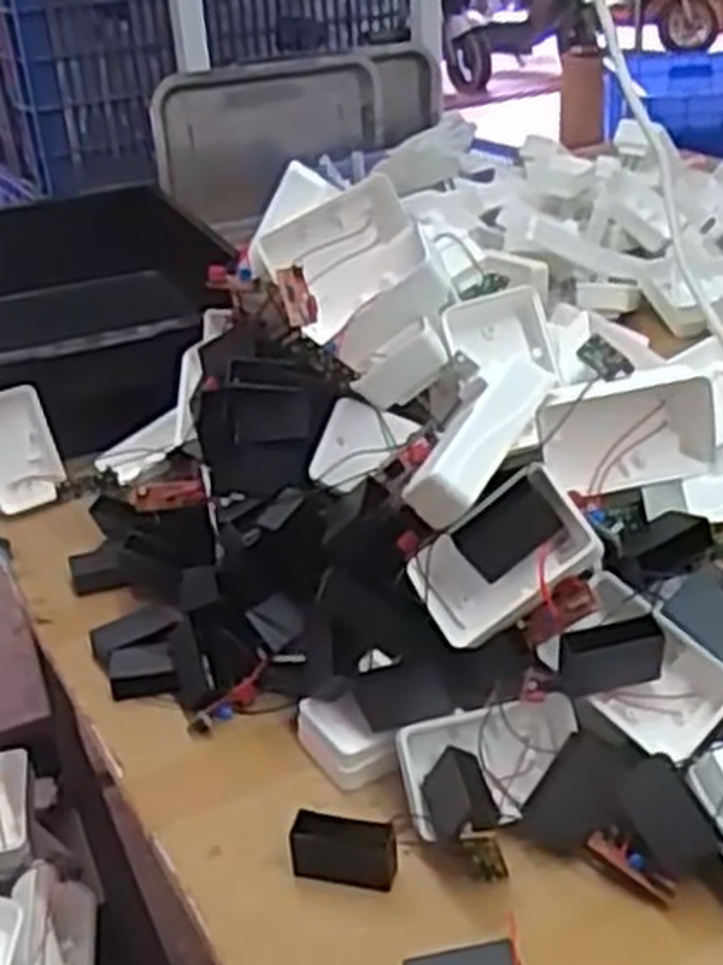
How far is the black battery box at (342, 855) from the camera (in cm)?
54.6
